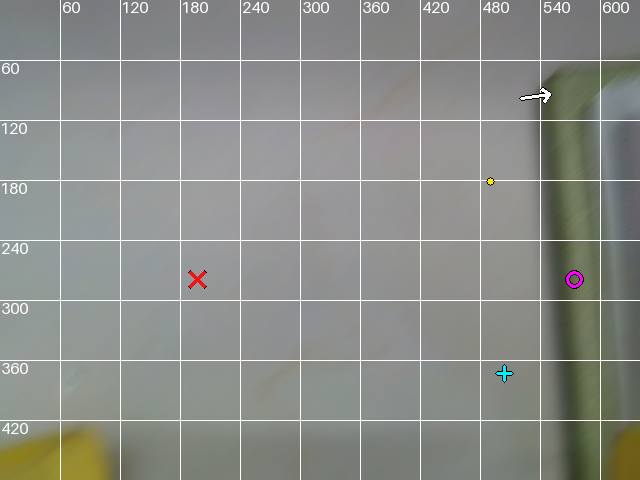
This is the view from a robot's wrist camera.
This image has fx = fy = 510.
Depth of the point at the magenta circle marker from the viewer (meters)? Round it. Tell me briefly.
It's 0.11 meters away.
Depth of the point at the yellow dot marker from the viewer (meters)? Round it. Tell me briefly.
The point at the yellow dot marker sits about 0.11 meters away.
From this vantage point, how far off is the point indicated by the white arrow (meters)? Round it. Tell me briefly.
0.11 meters.
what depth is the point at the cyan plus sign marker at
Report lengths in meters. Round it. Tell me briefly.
The camera is 0.11 meters from the point at the cyan plus sign marker.
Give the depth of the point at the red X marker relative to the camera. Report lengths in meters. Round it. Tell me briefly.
Close to 0.11 meters.
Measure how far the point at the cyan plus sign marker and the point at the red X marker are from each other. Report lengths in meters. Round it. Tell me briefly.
Around 0.07 meters.
